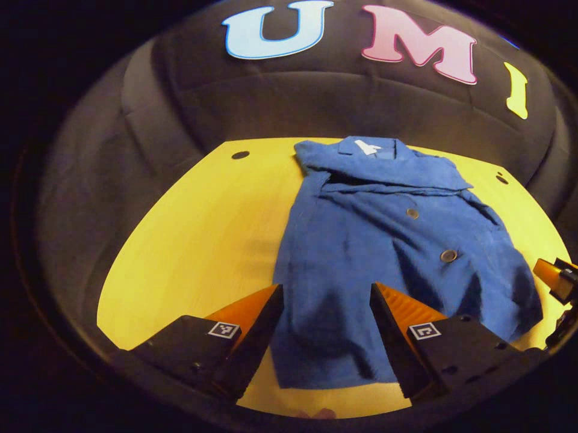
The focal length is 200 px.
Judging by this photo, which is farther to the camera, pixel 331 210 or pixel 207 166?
pixel 207 166

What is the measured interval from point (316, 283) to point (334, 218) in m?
0.113

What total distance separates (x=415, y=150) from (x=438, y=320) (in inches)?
18.98

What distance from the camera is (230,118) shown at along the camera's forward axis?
0.531 meters

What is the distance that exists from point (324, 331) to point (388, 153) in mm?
439

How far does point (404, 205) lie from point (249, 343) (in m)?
0.278

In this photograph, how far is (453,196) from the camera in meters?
0.251

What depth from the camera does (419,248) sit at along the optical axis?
188mm

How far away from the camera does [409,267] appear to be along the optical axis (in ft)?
0.583

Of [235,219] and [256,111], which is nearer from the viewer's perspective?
[235,219]

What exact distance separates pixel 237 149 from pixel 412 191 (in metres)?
0.462

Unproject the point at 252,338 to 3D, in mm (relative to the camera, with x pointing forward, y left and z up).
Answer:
(80, 23, -70)

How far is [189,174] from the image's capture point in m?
0.439

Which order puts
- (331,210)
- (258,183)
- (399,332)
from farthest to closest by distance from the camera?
(258,183) → (331,210) → (399,332)

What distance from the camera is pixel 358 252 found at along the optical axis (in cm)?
21.4

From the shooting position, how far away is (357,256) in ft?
0.689

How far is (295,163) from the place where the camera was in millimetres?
397

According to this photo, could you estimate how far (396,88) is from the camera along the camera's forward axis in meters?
0.339

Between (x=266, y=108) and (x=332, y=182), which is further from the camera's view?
(x=266, y=108)

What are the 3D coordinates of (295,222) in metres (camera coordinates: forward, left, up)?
(0.260, -0.008, -0.009)

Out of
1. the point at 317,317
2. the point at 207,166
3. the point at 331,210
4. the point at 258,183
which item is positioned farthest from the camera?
the point at 207,166

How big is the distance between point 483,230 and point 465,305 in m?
0.150

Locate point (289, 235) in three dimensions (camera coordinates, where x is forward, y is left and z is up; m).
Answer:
(0.245, 0.000, -0.027)
